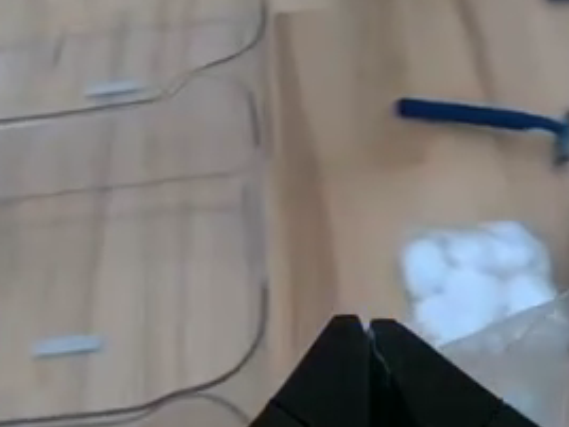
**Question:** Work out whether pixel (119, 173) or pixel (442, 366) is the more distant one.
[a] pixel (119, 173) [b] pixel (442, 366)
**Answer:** a

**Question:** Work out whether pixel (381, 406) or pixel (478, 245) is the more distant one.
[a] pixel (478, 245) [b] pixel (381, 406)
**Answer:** a

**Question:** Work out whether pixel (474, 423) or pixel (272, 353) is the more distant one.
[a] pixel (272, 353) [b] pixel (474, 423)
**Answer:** a

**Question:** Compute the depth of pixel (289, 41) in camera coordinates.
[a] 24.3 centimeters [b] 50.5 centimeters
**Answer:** b

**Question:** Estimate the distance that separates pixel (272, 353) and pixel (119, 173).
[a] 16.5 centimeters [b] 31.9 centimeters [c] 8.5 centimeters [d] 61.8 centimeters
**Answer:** a

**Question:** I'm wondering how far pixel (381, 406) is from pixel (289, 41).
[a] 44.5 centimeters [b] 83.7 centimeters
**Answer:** a

